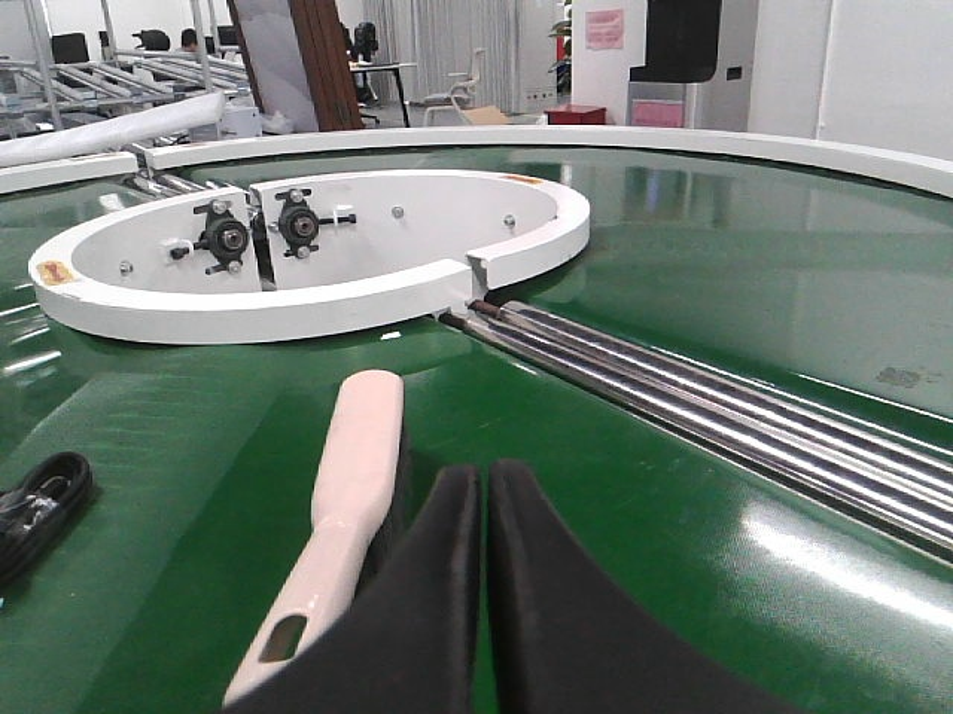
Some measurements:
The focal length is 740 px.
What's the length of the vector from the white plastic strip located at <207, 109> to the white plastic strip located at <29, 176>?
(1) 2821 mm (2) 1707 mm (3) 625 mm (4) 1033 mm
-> 3
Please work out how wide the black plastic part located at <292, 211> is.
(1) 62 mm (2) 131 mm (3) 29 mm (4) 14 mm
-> 1
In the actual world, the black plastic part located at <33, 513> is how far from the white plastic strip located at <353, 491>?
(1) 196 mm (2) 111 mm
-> 1
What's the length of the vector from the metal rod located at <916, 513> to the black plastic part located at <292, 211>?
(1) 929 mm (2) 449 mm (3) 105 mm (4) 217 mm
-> 1
